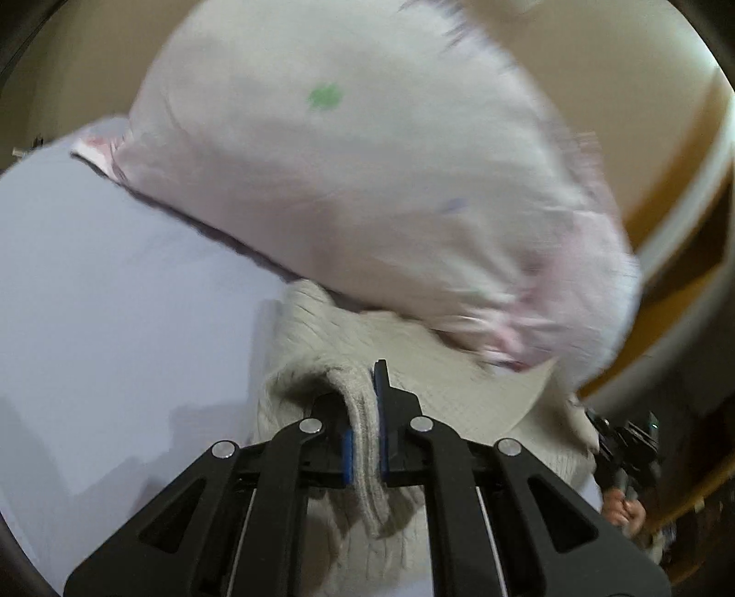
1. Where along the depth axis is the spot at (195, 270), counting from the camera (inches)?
7.0 inches
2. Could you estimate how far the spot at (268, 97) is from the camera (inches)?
5.8 inches
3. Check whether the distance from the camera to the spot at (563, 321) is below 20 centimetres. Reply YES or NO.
NO
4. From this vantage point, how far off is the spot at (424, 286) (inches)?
10.4 inches
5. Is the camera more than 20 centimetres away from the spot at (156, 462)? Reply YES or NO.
NO
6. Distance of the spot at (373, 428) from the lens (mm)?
83 millimetres
